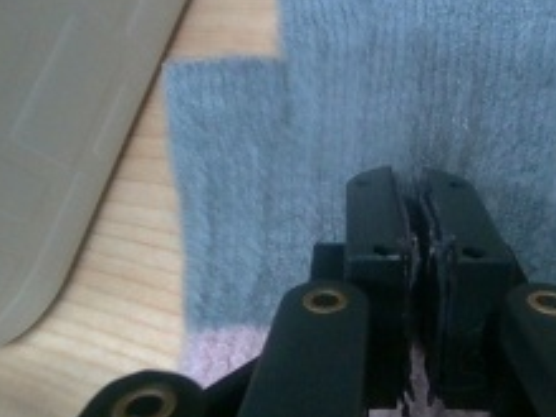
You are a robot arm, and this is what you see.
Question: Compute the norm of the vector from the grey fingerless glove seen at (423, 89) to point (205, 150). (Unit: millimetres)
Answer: ~67mm

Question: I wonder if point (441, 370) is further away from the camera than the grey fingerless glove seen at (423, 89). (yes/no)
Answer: no

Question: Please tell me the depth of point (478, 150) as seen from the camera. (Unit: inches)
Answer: ~4.3in

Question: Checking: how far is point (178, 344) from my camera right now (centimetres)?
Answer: ~14.9cm

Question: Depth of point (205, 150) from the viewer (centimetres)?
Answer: ~16.0cm

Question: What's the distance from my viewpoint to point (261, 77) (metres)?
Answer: ~0.162m

